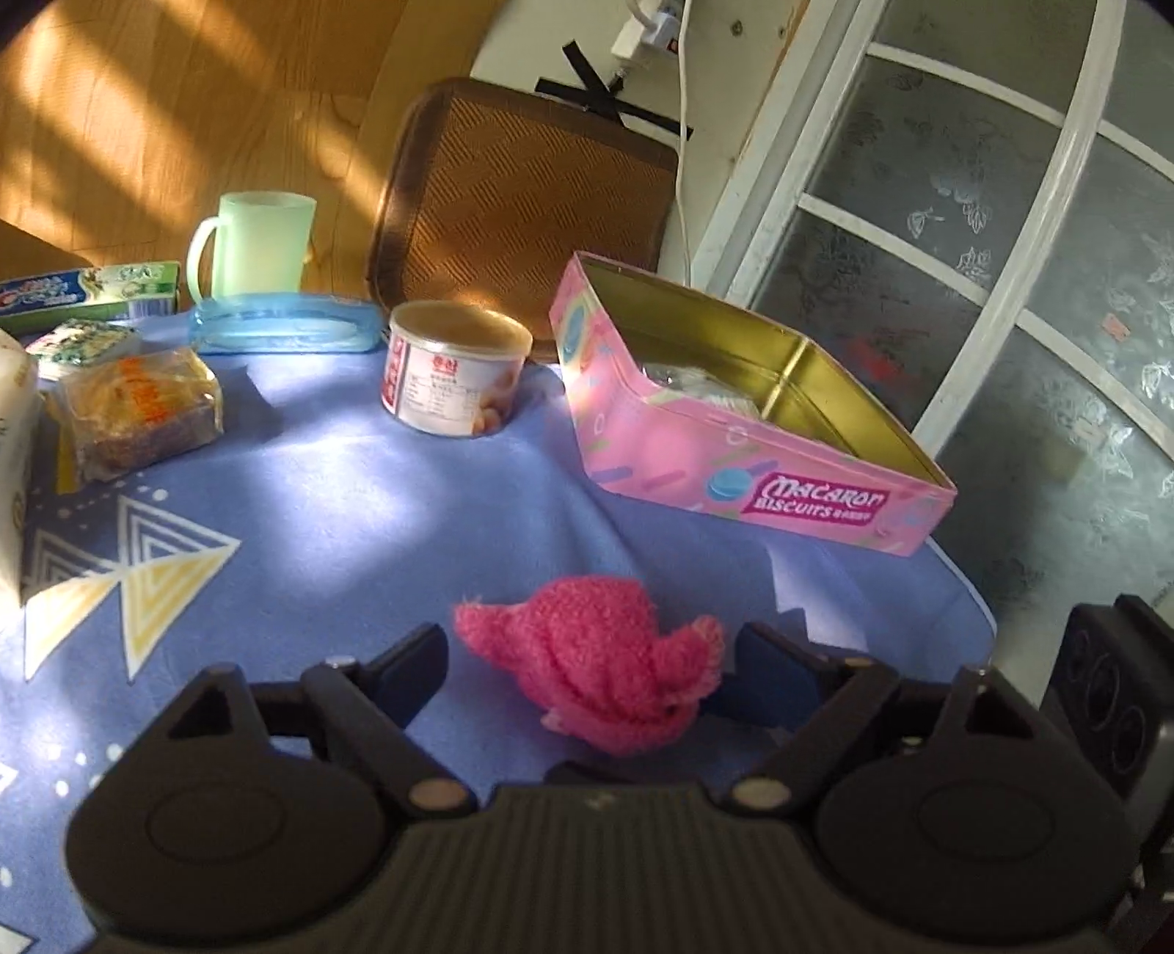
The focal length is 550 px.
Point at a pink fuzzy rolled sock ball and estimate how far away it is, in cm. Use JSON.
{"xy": [602, 661], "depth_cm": 15.9}
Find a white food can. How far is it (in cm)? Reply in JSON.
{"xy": [456, 375], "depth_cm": 28.3}
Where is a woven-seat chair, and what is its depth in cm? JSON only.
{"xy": [514, 206], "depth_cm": 49.3}
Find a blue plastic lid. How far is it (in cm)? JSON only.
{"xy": [287, 323], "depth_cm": 31.3}
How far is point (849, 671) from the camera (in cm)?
9.6
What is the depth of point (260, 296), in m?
0.308
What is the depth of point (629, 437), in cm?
29.9
